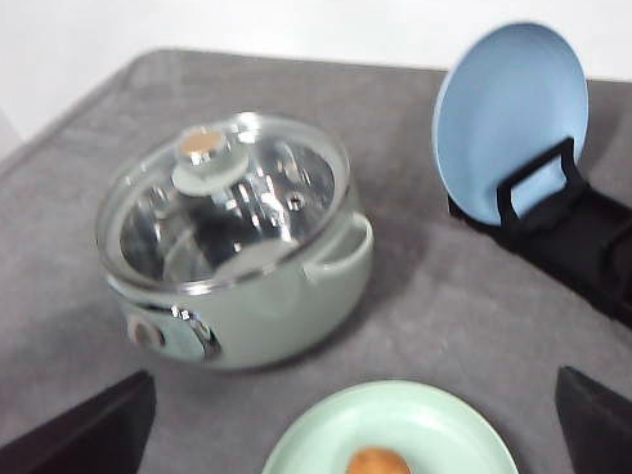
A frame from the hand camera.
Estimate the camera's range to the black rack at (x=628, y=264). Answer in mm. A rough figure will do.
527 mm
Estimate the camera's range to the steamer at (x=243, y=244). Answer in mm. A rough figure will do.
648 mm
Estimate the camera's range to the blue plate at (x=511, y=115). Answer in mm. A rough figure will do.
592 mm
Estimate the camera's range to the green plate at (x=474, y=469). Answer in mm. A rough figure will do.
440 mm
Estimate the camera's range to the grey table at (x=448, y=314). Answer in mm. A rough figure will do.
555 mm
